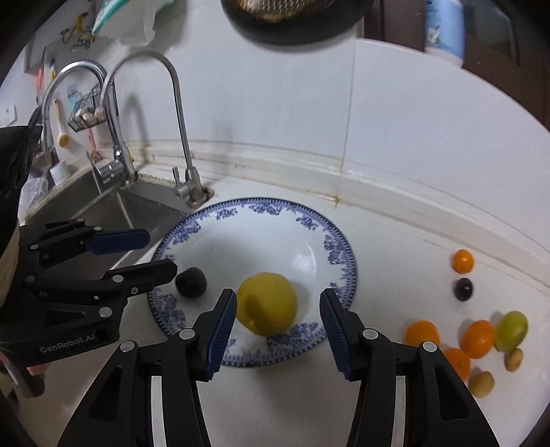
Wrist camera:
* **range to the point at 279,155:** 326 mm.
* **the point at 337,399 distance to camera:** 120 mm.
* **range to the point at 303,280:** 200 mm.
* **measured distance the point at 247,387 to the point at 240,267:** 119 mm.
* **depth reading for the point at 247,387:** 128 mm.
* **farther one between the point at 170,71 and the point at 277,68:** The point at 277,68.
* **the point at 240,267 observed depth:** 214 mm.
